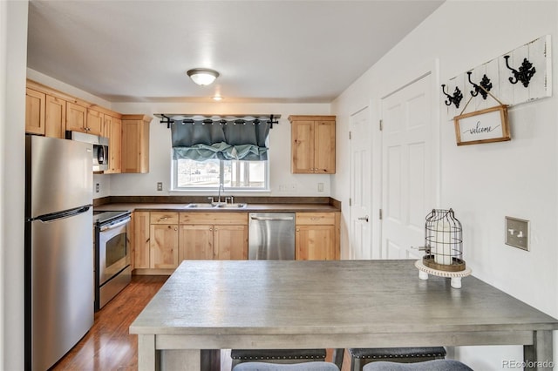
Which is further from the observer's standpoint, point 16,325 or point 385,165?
point 385,165

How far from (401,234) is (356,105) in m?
1.55

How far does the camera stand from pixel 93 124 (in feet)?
11.1

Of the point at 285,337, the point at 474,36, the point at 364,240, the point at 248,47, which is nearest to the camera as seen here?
the point at 285,337

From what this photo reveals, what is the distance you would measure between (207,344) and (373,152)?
2134 millimetres

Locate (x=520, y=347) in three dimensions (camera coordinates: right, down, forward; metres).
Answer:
(0.99, 0.66, 1.24)

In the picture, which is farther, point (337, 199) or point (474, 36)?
point (337, 199)

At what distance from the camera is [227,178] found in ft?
14.9

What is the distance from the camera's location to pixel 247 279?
4.88 feet

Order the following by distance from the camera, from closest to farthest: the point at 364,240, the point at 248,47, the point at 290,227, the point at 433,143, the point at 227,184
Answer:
the point at 433,143 → the point at 248,47 → the point at 364,240 → the point at 290,227 → the point at 227,184

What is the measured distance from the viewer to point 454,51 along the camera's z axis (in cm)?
161

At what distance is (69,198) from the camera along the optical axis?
7.36 feet

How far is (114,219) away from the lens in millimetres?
3277

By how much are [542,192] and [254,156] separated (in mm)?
3539

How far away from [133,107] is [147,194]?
4.15 feet

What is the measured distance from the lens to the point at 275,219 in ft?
12.6

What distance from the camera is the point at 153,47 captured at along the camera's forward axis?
237 centimetres

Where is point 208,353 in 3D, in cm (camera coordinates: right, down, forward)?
(-34, 82, 147)

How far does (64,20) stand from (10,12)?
1.22ft

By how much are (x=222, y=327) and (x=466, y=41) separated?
1.72 metres

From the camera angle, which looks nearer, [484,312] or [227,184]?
[484,312]

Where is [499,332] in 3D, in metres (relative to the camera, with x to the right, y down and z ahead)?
(0.79, 0.52, 1.08)

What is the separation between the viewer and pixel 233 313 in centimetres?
114
